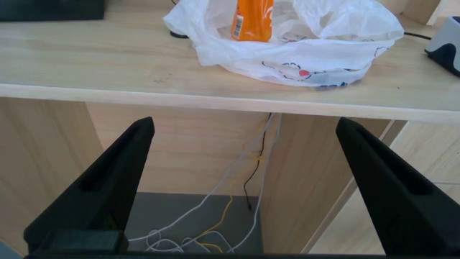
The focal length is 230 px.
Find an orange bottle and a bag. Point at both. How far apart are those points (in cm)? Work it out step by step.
Orange bottle: pixel (251, 26), depth ≈ 35.2 cm
Bag: pixel (328, 27), depth ≈ 37.9 cm
Difference in the image plane ≈ 12.8 cm
Depth difference = 37.9 − 35.2 = 2.7 cm
Distance = √(difference in the image plane² + depth difference²) = √(12.8² + 2.7²) = 13.1 cm
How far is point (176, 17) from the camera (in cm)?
29.4
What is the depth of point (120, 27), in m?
0.43
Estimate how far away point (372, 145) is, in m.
0.11
